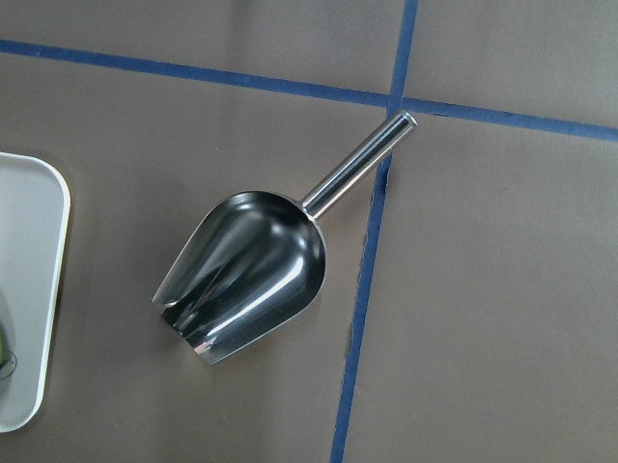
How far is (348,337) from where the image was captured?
359mm

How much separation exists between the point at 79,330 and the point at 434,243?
0.296 m

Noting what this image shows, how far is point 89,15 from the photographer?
0.357 metres

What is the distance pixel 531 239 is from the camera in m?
0.351

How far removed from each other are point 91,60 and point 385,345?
33.0 cm

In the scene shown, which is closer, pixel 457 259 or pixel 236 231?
pixel 236 231

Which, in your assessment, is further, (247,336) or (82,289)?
(82,289)

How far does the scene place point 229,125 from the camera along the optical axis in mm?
356

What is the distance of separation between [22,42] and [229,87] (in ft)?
0.567

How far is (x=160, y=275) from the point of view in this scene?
0.363 meters

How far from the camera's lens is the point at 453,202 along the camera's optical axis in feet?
1.155

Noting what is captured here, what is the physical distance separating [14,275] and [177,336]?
0.142 m

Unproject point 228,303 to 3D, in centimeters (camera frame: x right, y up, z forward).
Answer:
(-6.1, -5.5, 33.5)

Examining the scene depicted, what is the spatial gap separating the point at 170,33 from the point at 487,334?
34.8cm

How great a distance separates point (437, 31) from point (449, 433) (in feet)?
1.049

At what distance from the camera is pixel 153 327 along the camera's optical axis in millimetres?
364

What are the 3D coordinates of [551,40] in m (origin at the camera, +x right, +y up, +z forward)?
(0.187, 0.147, 0.345)

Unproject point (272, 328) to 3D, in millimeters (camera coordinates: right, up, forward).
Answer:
(-28, -74, 335)

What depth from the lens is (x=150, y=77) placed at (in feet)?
1.172

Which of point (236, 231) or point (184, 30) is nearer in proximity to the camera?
point (236, 231)

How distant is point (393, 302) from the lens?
0.357 metres
